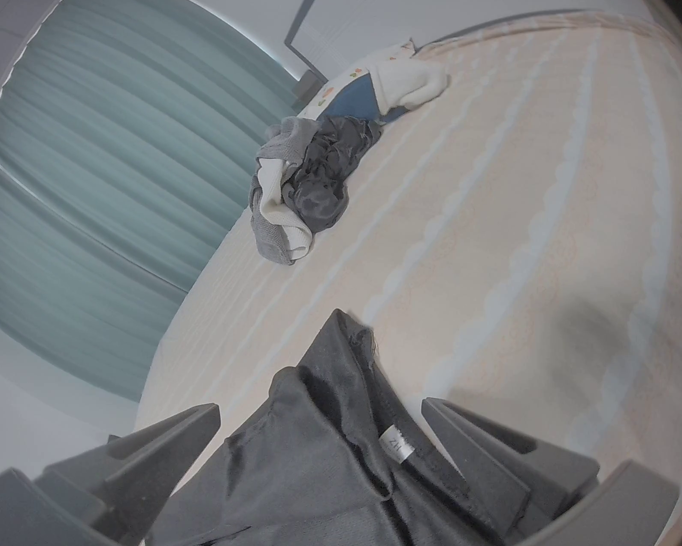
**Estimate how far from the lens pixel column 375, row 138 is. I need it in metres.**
about 0.371 m

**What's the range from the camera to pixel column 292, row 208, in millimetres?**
about 310 mm

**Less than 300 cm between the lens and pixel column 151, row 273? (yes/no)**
yes

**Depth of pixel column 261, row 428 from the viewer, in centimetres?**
about 16.0 cm

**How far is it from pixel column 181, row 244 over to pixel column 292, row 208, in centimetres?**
about 148.6 cm

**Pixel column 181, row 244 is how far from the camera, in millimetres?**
about 1350 mm

